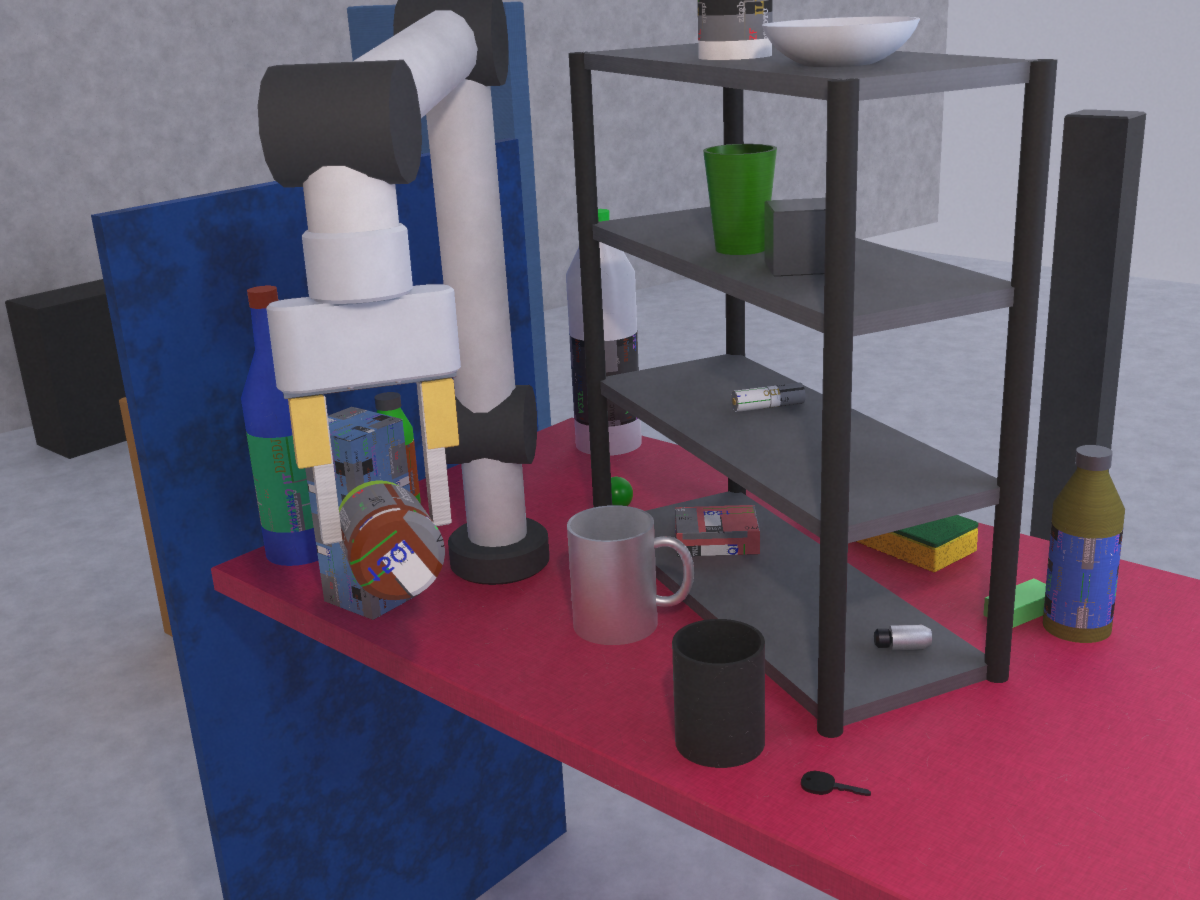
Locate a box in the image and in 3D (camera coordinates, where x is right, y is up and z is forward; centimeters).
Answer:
(718, 530), at (12.4, -8.4, 131.9)

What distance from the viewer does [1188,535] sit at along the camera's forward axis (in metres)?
3.054

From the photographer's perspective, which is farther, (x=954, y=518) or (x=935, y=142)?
(x=935, y=142)

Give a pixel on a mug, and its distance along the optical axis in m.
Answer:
(618, 574), 1.166 m

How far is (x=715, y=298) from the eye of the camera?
537.2 centimetres

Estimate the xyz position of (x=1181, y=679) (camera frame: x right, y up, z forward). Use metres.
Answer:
(0.502, -0.198, 1.091)

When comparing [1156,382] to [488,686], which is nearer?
[488,686]

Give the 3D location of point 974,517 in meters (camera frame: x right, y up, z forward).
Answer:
(0.950, -0.171, 3.208)

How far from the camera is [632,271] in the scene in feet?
5.226

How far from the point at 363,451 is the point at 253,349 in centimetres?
33.7

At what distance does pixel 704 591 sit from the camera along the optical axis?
49.32 inches

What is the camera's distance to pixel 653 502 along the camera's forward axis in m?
1.500

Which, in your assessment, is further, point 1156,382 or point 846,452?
point 1156,382

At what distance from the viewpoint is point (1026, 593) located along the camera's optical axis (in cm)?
120.6

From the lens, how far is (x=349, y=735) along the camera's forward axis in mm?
1709

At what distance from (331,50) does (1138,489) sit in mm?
3047

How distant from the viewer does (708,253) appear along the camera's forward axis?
114.2 centimetres

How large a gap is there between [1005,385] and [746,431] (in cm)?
26.1

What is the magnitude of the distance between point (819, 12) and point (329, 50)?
2409mm
